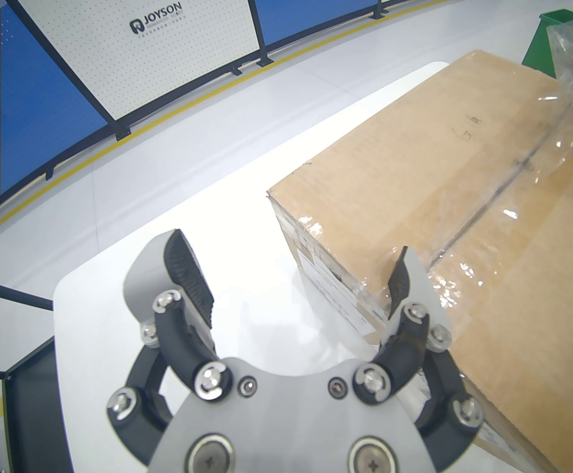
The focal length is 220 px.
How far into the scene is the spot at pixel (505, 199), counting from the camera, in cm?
Maybe 13.4cm.
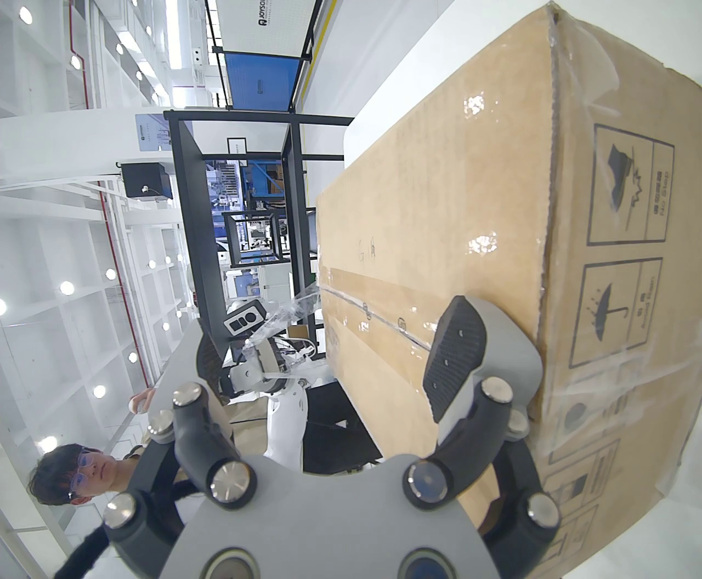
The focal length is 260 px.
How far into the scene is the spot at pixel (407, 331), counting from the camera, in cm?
Maybe 15.8cm.
